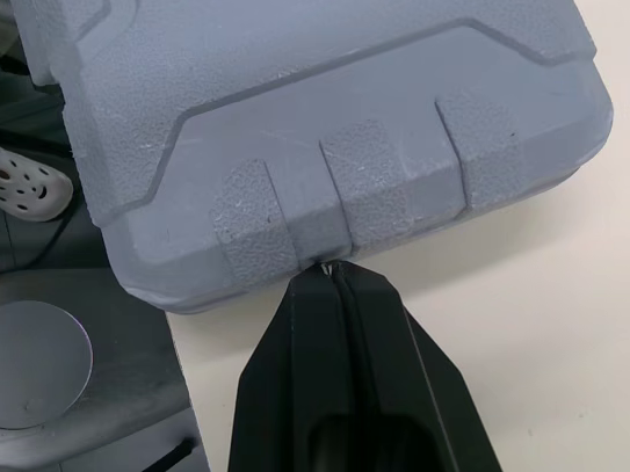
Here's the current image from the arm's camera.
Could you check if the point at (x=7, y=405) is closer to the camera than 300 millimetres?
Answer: Yes
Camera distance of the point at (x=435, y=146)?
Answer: 89 millimetres
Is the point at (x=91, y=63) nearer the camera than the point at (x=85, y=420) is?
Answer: Yes
